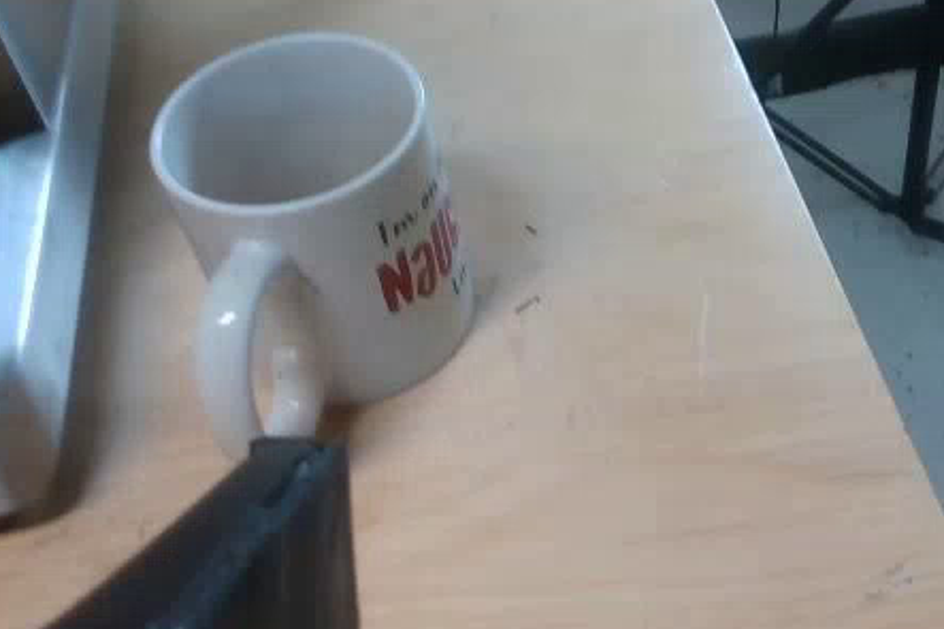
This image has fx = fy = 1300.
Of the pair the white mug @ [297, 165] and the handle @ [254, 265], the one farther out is the white mug.
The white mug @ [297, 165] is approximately 2.9 inches in width.
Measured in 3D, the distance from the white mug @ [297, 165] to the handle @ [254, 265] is 3.4 inches.
